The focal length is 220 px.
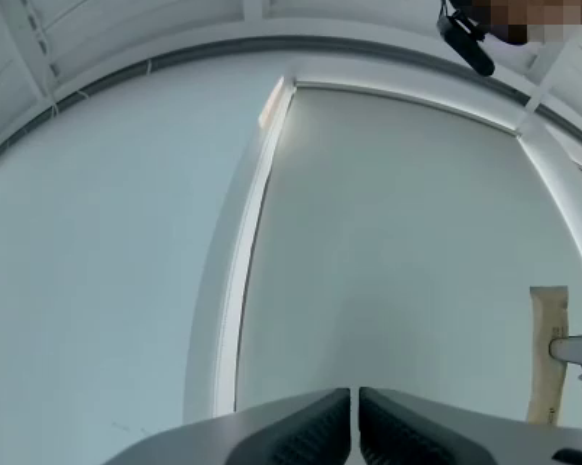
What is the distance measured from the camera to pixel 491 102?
104.1 cm

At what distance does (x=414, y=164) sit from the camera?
828 millimetres

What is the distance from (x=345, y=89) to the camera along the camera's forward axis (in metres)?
1.246

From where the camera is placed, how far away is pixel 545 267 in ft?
1.619

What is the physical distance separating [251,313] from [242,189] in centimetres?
33.2

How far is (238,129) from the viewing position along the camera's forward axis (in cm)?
69.4

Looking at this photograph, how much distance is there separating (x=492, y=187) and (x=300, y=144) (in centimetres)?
89.4

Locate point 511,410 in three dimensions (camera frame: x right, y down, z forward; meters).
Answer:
(0.562, 0.456, 0.256)

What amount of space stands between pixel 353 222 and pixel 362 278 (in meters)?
0.193

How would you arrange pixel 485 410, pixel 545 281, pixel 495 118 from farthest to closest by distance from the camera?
pixel 495 118, pixel 545 281, pixel 485 410

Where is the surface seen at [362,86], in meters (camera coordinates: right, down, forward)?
(0.378, -0.915, 1.225)

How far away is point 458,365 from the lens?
0.369m

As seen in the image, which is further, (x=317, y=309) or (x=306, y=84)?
(x=306, y=84)

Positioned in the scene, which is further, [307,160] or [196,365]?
[307,160]

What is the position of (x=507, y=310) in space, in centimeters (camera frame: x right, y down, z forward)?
(65.4, 21.3, 42.7)

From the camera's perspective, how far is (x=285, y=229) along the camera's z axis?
664 millimetres

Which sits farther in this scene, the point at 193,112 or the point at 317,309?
the point at 193,112

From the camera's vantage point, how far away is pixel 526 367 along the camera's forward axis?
1.024 ft

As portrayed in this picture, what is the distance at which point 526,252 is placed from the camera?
540 millimetres

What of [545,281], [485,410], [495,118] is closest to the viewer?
[485,410]

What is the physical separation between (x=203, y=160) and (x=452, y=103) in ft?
4.986

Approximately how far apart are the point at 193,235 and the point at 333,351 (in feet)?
1.309

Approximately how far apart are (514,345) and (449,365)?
26.0cm
